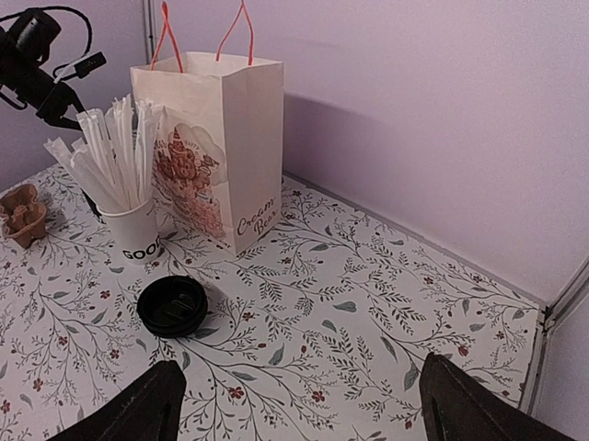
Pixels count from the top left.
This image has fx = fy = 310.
Q1. In which lateral direction, left or right, does the black lid sit relative to the gripper? Format: JSON
A1. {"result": "left"}

Q2. How far is the cup from the end of the gripper fingers? Answer in m. Roughly is fine. Format: JSON
A2. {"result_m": 0.38}

Q3. If the hand keeps moving straight where it points, how far until the fingertips are level with the black lid? Answer in m. Roughly is fine. Format: JSON
A3. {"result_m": 0.23}

